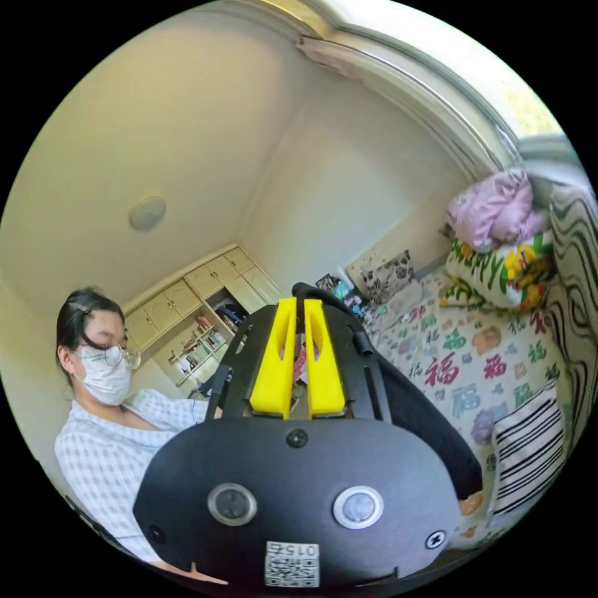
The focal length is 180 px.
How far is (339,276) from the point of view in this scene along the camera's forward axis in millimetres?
2279

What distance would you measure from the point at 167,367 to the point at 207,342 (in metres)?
0.75

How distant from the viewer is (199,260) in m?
2.47

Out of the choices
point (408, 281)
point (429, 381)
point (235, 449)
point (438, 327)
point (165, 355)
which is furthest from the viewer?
point (165, 355)

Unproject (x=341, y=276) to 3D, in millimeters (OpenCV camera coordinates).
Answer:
(532, -371, 2250)

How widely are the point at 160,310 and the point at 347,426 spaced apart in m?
2.73

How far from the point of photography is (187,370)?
2192 millimetres

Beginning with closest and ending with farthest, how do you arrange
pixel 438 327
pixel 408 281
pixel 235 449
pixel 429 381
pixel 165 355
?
pixel 235 449 → pixel 429 381 → pixel 438 327 → pixel 408 281 → pixel 165 355

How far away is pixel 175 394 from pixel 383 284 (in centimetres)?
309.2

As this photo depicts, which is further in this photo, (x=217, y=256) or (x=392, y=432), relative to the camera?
(x=217, y=256)

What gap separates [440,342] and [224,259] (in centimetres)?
302.2

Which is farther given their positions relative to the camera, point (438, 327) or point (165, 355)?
point (165, 355)

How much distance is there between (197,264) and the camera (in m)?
2.43

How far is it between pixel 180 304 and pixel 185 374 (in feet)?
3.39

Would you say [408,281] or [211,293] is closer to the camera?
[408,281]

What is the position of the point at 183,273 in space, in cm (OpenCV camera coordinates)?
(-174.1, -45.7, 225.8)

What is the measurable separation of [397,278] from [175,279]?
112.18 inches

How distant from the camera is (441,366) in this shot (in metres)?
0.72

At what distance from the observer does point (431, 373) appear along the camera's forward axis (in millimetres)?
748

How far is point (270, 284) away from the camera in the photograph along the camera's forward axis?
3036 mm

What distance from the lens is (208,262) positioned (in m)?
2.58

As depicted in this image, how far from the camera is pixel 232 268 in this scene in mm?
2776

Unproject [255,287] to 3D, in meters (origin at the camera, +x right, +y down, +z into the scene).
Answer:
(-0.750, -0.285, 2.859)
